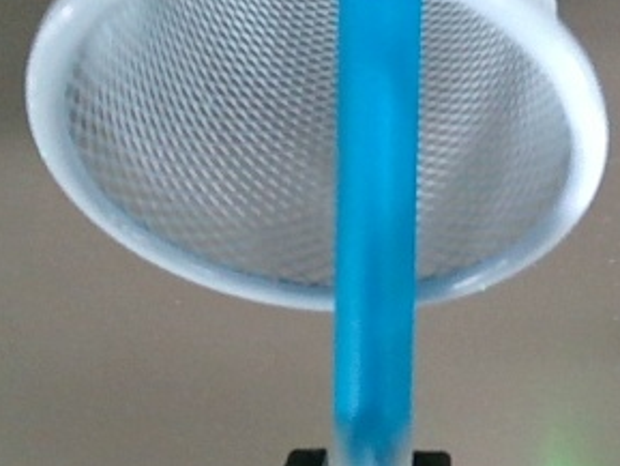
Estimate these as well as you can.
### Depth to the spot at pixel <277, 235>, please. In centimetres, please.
16.9 centimetres.

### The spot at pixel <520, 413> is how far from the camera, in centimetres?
43.4 centimetres.

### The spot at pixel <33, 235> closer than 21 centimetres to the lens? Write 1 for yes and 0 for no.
0

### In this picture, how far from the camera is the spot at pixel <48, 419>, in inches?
19.1 inches.

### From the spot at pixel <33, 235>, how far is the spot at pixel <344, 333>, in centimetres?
23.7 centimetres.

